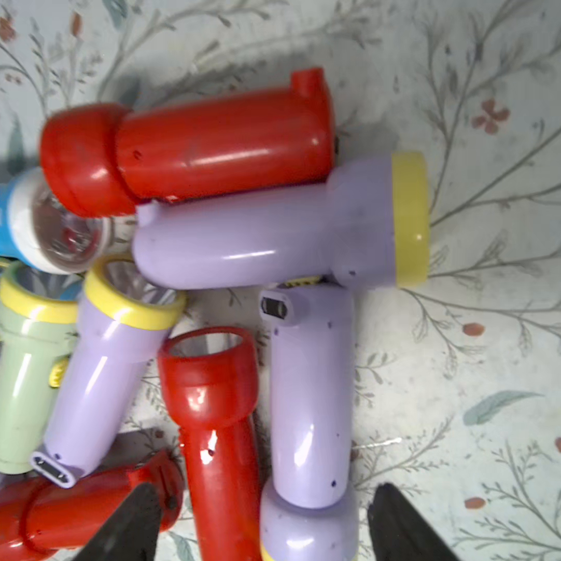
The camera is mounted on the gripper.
Robot self-check: advance 100 millimetres in gripper direction; still short of the lilac flashlight seen at x=312, y=397?
[A] No
[B] Yes
=> A
What lateral offset separates the lilac flashlight seen at x=312, y=397 from the gripper's fingertips?
=> right 17 millimetres
The red flashlight seen at x=217, y=457, relative to the gripper: left side or right side?
[A] right
[B] left
=> B
What advance is still needed to bring the fingertips level with the red flashlight seen at x=217, y=457?
[A] 100 millimetres
[B] 196 millimetres
[C] 51 millimetres
[D] 386 millimetres
=> C
